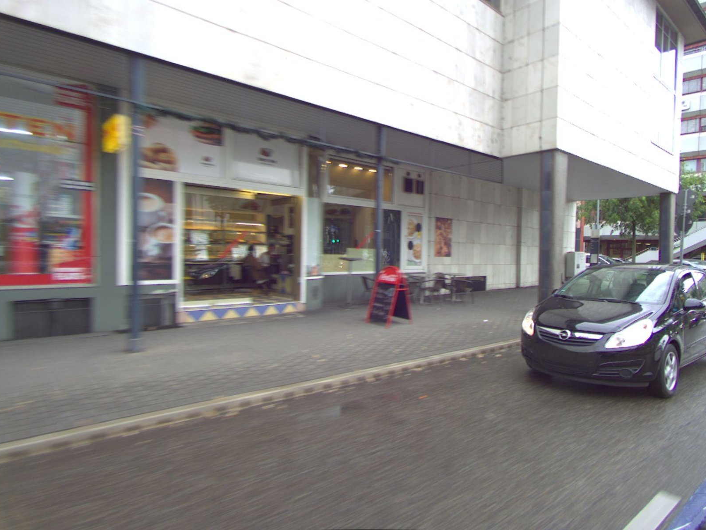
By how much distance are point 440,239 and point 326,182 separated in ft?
15.1

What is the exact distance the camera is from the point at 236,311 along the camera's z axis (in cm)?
846

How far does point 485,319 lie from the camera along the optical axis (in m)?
9.22

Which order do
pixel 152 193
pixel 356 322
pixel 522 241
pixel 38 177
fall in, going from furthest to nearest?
pixel 522 241, pixel 356 322, pixel 152 193, pixel 38 177

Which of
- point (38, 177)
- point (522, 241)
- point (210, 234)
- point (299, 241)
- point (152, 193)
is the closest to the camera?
point (38, 177)

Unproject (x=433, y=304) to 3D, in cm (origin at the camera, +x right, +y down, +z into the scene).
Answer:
(207, 96, 1119)

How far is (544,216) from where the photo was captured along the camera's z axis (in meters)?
10.4

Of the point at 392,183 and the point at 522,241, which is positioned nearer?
the point at 392,183

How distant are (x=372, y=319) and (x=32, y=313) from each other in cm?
552

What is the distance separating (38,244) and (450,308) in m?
8.06

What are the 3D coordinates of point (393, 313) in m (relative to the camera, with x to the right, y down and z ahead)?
(0.76, 0.87, 8.10)

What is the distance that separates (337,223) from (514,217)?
6767 mm

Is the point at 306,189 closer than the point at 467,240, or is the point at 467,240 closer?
the point at 306,189

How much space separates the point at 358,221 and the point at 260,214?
2962 mm

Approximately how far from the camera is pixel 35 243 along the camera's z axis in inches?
258

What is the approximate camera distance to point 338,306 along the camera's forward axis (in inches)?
396

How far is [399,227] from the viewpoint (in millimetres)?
12357

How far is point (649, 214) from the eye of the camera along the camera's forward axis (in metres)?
28.2

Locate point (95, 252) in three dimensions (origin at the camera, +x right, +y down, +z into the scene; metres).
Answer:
(-4.00, -0.19, 6.97)

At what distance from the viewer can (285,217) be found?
35.8ft

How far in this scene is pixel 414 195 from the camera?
503 inches

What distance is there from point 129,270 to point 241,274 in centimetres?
493

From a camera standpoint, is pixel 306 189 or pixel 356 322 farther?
pixel 306 189
